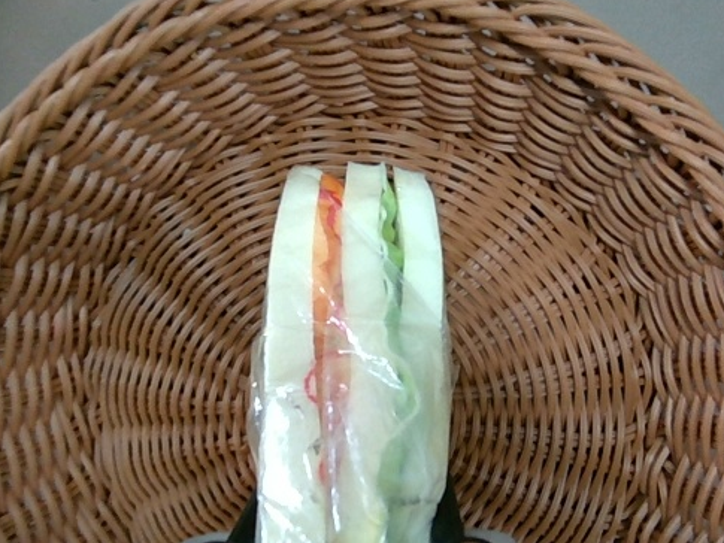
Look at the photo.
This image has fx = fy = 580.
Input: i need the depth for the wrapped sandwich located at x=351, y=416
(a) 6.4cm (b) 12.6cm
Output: (b)
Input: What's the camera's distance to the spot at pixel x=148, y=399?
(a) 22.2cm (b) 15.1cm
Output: (a)
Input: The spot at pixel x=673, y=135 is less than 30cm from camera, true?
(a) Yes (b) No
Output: (a)
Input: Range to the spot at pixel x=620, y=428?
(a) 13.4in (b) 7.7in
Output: (b)
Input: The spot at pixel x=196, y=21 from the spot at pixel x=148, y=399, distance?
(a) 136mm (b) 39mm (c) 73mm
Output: (a)
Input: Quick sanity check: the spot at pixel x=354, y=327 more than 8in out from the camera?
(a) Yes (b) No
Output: (b)
